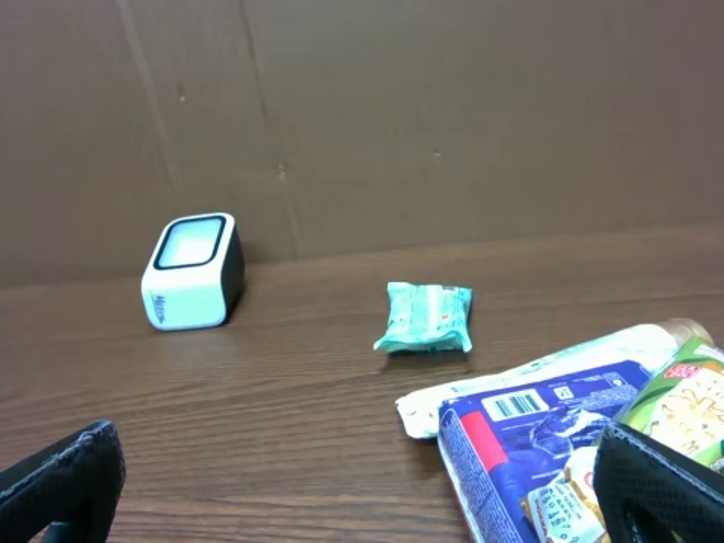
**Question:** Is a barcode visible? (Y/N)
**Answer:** Y

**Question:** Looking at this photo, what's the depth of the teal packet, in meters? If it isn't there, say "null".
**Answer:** 0.425 m

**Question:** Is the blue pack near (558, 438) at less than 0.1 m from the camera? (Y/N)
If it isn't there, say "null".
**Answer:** N

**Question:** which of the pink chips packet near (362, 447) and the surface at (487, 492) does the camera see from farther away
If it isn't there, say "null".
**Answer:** null

